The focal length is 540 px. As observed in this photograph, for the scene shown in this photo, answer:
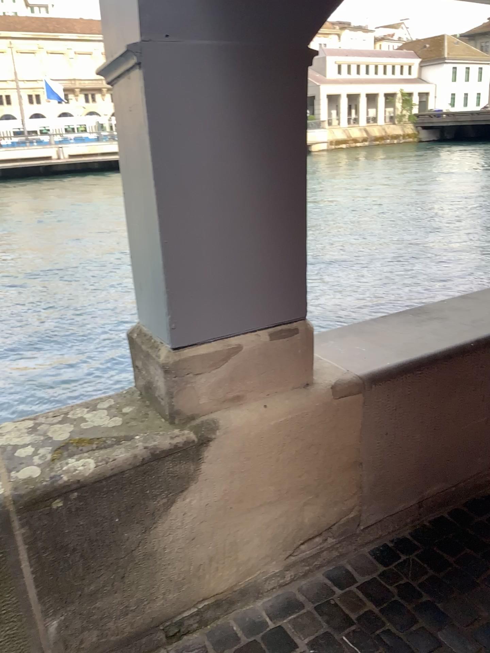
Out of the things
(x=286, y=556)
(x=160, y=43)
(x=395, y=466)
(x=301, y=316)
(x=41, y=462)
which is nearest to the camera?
(x=160, y=43)

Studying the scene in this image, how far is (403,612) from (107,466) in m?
1.06

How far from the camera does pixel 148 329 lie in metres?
1.58

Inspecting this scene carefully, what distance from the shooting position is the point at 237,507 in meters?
1.68

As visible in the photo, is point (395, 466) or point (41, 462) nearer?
point (41, 462)

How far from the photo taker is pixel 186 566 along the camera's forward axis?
1.64 m

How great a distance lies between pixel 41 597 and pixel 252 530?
0.64m

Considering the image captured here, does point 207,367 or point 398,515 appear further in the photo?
point 398,515

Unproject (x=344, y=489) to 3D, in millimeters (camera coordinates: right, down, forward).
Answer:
(350, 592, 1886)

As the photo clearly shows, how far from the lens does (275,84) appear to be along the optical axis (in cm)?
144

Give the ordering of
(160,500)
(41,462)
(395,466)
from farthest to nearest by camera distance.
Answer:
(395,466) → (160,500) → (41,462)

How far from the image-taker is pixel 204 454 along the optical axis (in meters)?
1.57

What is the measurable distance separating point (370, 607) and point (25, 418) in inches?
48.5

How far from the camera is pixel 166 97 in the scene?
1.32 m

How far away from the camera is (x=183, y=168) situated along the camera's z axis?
4.56 feet

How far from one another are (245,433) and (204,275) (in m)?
0.49

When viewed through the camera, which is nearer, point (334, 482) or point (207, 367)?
point (207, 367)

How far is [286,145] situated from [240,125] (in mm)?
151

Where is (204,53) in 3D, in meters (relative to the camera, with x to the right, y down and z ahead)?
(-0.10, -0.65, 1.33)

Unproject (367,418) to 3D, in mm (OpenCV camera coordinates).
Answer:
(420, 336, 1843)

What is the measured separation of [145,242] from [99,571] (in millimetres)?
911

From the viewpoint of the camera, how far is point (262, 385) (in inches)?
65.9

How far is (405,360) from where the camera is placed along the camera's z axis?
190 centimetres
